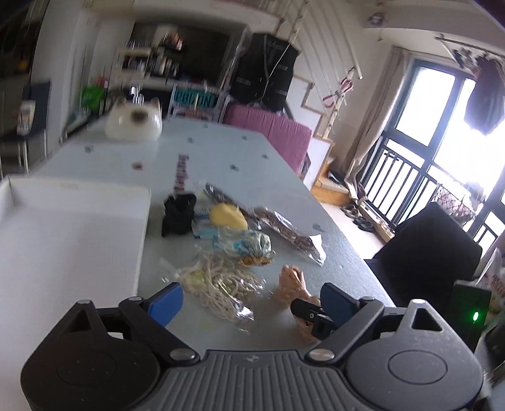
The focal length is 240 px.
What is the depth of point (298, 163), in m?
2.024
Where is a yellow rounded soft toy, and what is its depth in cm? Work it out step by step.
Pixel: (223, 214)
Opposite edges: (209, 213), (244, 218)
Size in the image = √((244 − 209)² + (218 − 213)²) = 35 px
Physical size ≈ 5.2 cm
Depth = focal length × physical size / size in the image = 240 × 5.2 / 35 = 35.7 cm
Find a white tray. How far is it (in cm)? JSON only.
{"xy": [72, 239], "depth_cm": 25.0}
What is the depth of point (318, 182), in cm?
248.9
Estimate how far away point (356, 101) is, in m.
2.373
